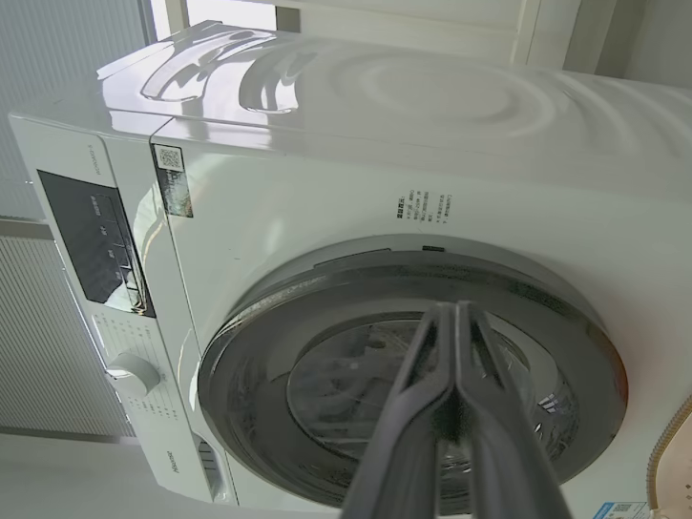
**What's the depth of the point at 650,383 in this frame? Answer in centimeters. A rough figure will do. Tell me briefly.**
It's roughly 49 centimeters from the lens.

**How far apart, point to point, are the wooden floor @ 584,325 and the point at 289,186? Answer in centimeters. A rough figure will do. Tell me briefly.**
I don't see a wooden floor.

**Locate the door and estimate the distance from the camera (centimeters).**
351,379, 57 centimeters

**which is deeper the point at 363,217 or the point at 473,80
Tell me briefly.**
The point at 473,80, I'd say.

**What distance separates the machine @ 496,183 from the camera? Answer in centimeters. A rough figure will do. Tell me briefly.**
I'd say 37 centimeters.

